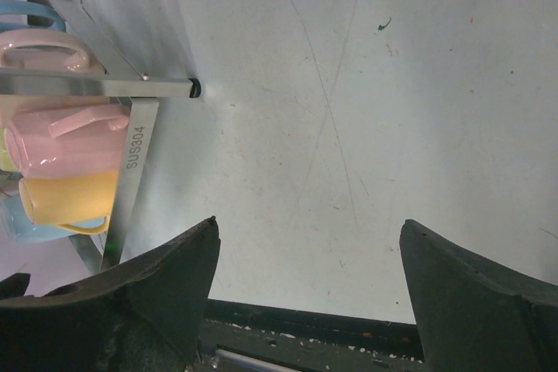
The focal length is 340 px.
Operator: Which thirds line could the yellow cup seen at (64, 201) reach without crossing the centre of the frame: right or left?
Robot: Left
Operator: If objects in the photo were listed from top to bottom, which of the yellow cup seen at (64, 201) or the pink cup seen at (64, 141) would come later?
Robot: The yellow cup
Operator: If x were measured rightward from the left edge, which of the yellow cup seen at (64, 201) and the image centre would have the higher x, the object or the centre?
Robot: The centre
